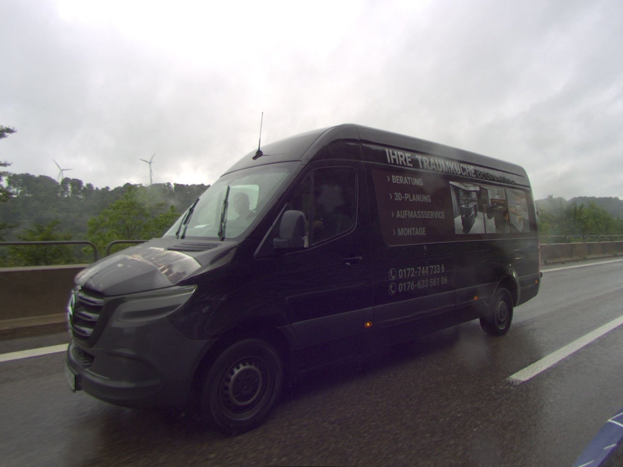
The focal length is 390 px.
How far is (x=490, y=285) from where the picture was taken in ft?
17.1

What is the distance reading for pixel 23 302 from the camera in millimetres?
5784

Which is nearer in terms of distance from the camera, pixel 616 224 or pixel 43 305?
pixel 43 305

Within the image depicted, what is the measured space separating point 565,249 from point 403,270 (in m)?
19.9

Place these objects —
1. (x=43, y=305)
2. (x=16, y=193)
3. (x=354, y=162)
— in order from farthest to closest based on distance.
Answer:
1. (x=16, y=193)
2. (x=43, y=305)
3. (x=354, y=162)

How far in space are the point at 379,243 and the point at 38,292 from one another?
5.32 meters

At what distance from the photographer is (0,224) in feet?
44.9

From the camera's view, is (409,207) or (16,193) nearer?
(409,207)

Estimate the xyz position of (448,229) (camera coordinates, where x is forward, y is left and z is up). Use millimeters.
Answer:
(4683, -1660, 50)

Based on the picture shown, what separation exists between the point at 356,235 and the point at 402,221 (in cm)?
71

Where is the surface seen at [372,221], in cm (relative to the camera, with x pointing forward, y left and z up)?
(392, -63, 12)

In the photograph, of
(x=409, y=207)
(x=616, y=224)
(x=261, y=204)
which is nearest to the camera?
(x=409, y=207)

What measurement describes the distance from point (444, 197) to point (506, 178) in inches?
72.8

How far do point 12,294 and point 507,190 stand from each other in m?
7.53

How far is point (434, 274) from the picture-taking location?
4.34 meters

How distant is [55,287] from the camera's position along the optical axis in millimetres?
6025

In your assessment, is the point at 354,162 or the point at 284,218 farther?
the point at 284,218

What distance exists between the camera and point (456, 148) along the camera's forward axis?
4.95 m

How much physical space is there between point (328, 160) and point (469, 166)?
8.38ft

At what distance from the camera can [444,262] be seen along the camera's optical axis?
14.8 ft

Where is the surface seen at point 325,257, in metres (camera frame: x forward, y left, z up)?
(3.29, -0.12, -0.19)

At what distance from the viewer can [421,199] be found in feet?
14.4

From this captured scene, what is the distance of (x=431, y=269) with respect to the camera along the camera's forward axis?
4.41 m
